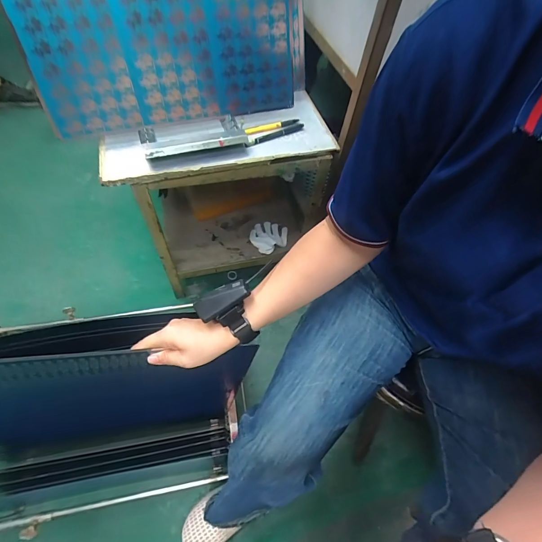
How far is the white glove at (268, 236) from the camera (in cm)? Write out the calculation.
Edges: (249, 238), (287, 238)
Real size across the view ≈ 11.3 cm
Size in pixels = 287 - 249 = 38 px
Focal length ≈ 320 px
Depth = focal length · real size / size in pixels = 320 · 11.3 / 38 = 95.2 cm
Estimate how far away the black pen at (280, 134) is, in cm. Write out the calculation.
Edges: (250, 142), (304, 125)
Real size across the view ≈ 11.8 cm
Size in pixels = √((304 - 250)² + (142 - 125)²) = 57 px
Depth = focal length · real size / size in pixels = 320 · 11.8 / 57 = 66.2 cm
